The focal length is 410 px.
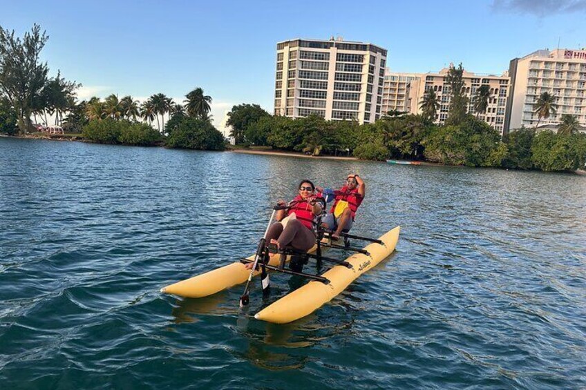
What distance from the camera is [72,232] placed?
14.5 metres

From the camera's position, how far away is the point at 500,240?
1792 centimetres

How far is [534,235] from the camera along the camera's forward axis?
19.5 m

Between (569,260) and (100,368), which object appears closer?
(100,368)

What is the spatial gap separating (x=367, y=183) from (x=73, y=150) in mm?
51793

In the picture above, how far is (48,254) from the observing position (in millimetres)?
11703

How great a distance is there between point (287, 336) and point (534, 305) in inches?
262

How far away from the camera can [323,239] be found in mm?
15891

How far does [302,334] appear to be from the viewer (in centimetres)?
794

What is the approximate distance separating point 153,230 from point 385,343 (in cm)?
1063

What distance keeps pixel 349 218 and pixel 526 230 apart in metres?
12.2

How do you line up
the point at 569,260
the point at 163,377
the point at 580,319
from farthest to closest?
the point at 569,260
the point at 580,319
the point at 163,377

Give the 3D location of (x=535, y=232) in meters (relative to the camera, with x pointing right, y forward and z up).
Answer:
(11.92, 20.42, -1.84)

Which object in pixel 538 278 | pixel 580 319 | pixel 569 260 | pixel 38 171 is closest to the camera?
pixel 580 319

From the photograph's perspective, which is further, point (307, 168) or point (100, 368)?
point (307, 168)

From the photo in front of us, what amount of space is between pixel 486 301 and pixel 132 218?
1382cm

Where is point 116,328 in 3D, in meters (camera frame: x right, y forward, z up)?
(-3.22, 7.57, -2.43)

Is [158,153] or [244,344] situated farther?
[158,153]

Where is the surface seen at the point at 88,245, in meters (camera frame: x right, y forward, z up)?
(-6.40, 12.96, -1.58)

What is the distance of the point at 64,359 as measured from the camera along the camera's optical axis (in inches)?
252

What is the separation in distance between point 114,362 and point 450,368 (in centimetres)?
554

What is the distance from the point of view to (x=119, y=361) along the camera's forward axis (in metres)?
6.50

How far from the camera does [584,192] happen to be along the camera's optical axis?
48.1 metres
